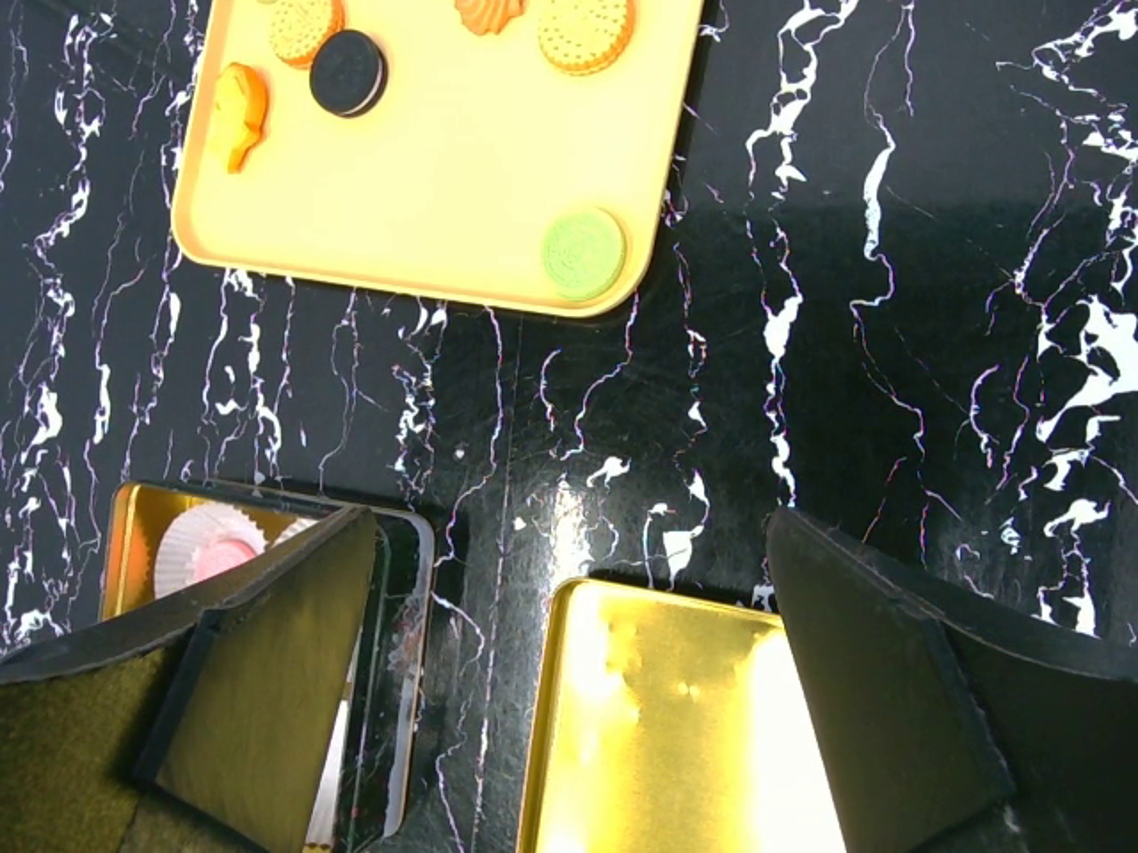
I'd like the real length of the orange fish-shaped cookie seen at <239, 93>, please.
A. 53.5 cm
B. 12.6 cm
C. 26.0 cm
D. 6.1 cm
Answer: D.
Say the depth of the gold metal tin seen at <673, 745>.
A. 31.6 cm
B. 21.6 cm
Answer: A.
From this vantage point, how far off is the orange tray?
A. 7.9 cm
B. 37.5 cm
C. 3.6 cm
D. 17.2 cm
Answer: B.
